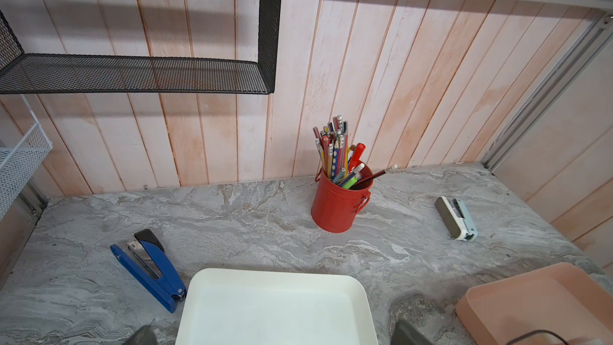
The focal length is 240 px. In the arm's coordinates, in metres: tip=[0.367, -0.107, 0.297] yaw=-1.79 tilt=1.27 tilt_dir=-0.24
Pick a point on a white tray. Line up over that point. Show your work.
White tray: pixel (276, 340)
Spot straight below the gripper: below the image
Gap right in the image: about 0.024 m
Gap up in the image: about 0.078 m
Image right, in the arm's axes = (cos(yaw), sin(yaw)) = (cos(-1.79), sin(-1.79)) = (-0.217, -0.976)
Image up, in the arm's axes = (-sin(yaw), cos(yaw)) = (0.976, -0.217)
Move = gap right * image right + gap up * image up = 0.024 * (-0.217, -0.976) + 0.078 * (0.976, -0.217) = (0.071, -0.040) m
New position = tip + move = (0.367, -0.107) + (0.071, -0.040) = (0.438, -0.147) m
Distance to move = sqrt(0.071^2 + (-0.040)^2) = 0.081 m
Lined up already (within 0.02 m)? 0.081 >= 0.02, so no
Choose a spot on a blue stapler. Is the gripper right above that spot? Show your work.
Blue stapler: pixel (153, 270)
Spot straight below the gripper: below the image
Gap right in the image: about -0.172 m
Gap up in the image: about 0.162 m
Image right, in the arm's axes = (cos(yaw), sin(yaw)) = (cos(-1.79), sin(-1.79)) = (-0.217, -0.976)
Image up, in the arm's axes = (-sin(yaw), cos(yaw)) = (0.976, -0.217)
Move = gap right * image right + gap up * image up = -0.172 * (-0.217, -0.976) + 0.162 * (0.976, -0.217) = (0.195, 0.133) m
New position = tip + move = (0.367, -0.107) + (0.195, 0.133) = (0.562, 0.026) m
Distance to move = sqrt(0.195^2 + 0.133^2) = 0.236 m
Lined up (within 0.02 m)? 0.236 >= 0.02, so no
